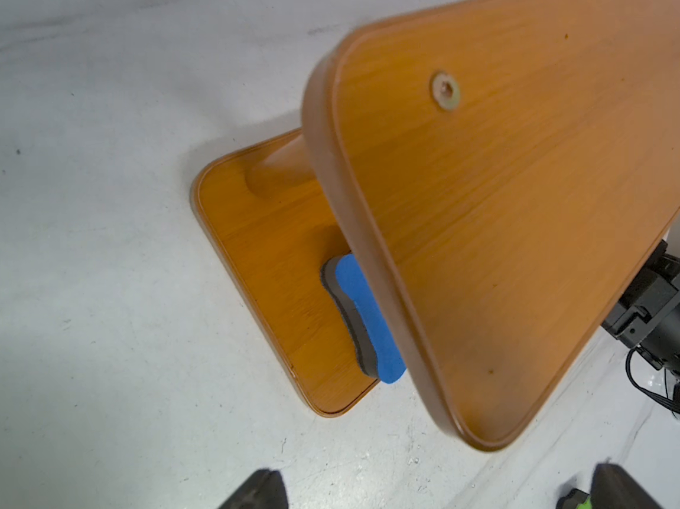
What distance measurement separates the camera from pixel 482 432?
0.295 ft

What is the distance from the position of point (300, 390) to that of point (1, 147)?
0.486 ft

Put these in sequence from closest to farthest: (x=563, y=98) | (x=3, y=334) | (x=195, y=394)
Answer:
(x=563, y=98)
(x=3, y=334)
(x=195, y=394)

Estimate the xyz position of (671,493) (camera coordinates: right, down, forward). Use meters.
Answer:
(0.441, 0.304, 0.450)

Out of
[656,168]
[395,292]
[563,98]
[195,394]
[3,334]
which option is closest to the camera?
[395,292]

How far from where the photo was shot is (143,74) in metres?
0.19

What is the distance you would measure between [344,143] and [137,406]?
0.16 m

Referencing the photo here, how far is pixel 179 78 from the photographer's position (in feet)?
0.65

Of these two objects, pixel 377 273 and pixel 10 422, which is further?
pixel 10 422

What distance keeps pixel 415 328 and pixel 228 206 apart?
0.461 feet

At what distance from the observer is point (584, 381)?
0.35 metres

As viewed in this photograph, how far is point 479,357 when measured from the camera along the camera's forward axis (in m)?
0.09

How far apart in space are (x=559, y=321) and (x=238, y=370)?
15.6cm

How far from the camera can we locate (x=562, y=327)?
0.342 feet

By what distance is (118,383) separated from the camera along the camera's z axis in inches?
7.40

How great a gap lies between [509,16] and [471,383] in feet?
0.28

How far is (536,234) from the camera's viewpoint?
99 millimetres

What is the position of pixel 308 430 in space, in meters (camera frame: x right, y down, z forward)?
(-0.015, 0.090, 0.224)

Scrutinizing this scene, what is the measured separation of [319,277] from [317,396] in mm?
59

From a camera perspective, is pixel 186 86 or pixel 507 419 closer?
pixel 507 419

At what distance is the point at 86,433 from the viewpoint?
0.602ft

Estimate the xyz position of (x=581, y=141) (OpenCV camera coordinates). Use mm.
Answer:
(73, -32, 109)
